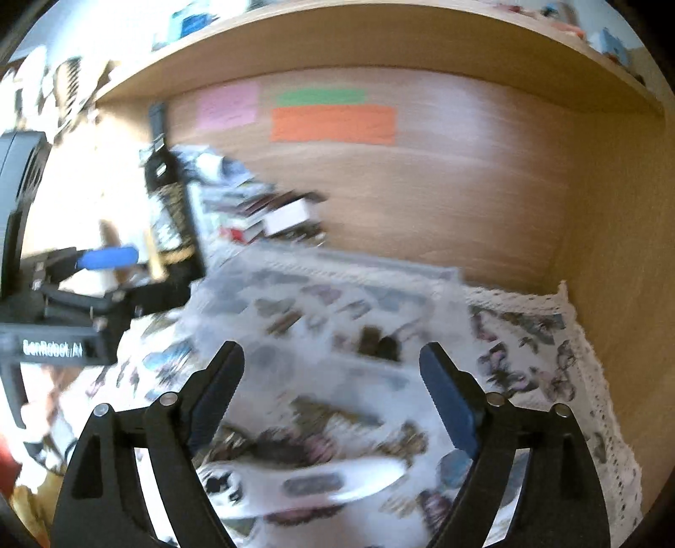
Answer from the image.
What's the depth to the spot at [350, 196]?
40.9 cm
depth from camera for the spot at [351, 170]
38.6 cm
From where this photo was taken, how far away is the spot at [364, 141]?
35.7 cm
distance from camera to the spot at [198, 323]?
28.8 cm
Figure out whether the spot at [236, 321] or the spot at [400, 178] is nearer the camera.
The spot at [236, 321]
